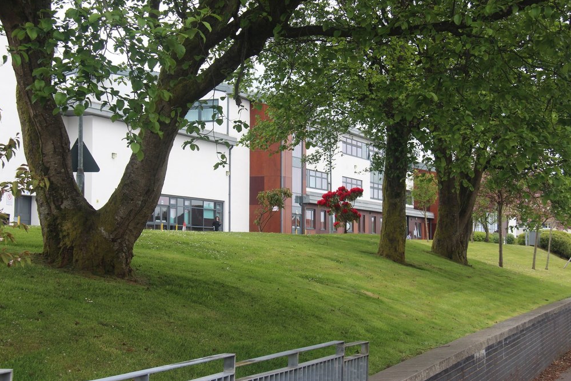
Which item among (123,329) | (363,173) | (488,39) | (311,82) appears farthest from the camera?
(363,173)

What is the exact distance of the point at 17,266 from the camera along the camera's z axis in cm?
934

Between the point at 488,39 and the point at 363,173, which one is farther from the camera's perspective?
the point at 363,173

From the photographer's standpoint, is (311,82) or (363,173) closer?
(311,82)

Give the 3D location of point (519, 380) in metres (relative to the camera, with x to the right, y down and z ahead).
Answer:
(4.25, 3.44, 11.84)

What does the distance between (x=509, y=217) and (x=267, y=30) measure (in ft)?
115

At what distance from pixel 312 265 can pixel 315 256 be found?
1.85 meters

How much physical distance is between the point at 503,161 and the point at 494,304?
18.0 feet

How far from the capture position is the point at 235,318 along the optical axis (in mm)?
9263

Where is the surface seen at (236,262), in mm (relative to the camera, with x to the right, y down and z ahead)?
(-1148, 1676, 15280)

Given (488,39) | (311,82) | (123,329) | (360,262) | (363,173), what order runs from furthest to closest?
(363,173)
(360,262)
(311,82)
(488,39)
(123,329)

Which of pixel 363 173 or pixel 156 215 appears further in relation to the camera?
pixel 363 173

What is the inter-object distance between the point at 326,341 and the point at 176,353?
8.23 feet

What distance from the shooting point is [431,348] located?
10.2 m

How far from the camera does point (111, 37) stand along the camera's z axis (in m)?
6.65

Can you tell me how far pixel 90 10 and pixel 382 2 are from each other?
17.3ft

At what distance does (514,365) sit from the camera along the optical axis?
11.4 meters

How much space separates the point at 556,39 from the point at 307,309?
561 cm

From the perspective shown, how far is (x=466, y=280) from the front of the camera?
2168 cm

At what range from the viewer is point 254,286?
1195cm

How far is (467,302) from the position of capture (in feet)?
54.5

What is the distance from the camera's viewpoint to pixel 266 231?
1947 inches

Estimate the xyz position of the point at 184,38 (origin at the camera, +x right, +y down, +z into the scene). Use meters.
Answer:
(-1.26, -1.89, 8.14)
